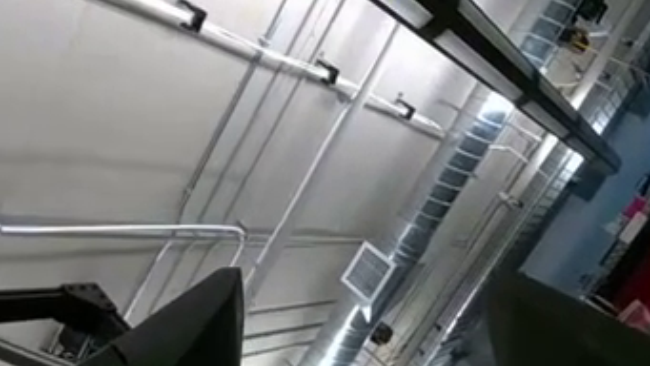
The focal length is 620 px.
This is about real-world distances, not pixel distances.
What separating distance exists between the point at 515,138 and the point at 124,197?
9.815ft

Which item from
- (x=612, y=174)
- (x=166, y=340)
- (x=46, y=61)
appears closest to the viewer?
(x=166, y=340)

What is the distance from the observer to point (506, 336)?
9.7 cm

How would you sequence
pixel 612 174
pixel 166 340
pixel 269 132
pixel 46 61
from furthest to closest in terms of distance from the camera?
pixel 612 174 → pixel 269 132 → pixel 46 61 → pixel 166 340

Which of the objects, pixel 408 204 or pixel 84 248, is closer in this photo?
pixel 84 248

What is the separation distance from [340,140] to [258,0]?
102.2 centimetres

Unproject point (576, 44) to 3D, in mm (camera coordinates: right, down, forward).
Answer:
(1858, -1023, 4644)

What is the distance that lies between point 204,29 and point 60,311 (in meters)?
1.832

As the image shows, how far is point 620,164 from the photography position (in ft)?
15.480

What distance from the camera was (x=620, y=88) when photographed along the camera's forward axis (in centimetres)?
472.5

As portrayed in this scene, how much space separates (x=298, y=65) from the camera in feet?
9.821

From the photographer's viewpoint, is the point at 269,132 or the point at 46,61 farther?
the point at 269,132

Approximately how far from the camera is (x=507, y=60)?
8.751ft

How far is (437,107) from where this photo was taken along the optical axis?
4.092 m

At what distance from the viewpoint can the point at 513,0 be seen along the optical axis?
3.918 m

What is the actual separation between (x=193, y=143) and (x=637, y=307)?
1.890 meters

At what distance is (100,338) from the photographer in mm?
838

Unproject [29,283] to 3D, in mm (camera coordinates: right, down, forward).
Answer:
(-1236, 418, 2536)

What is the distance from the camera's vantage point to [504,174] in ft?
15.823

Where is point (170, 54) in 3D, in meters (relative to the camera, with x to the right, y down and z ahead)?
(-0.616, -0.512, 2.447)

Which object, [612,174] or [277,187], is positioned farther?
[612,174]

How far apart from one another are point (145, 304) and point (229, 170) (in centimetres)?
82.4

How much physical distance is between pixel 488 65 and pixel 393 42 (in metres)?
0.826
